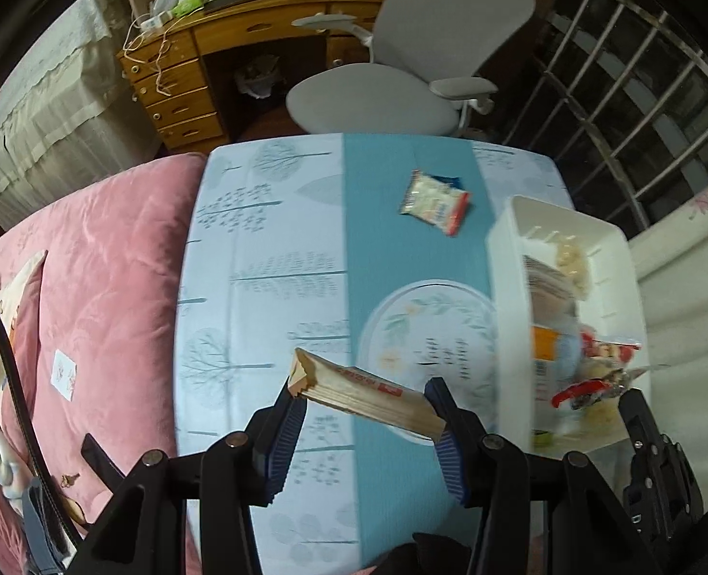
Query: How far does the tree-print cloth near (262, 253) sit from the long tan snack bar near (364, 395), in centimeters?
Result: approx 31.6 centimeters
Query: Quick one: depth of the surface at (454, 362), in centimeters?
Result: 33.3 centimeters from the camera.
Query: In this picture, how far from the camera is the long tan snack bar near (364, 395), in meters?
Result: Maybe 0.094 meters.
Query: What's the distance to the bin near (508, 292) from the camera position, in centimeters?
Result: 31.8 centimeters from the camera.
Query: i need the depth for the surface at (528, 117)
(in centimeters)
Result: Close to 70.6 centimeters.
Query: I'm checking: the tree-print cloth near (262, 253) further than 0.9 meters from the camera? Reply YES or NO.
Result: NO
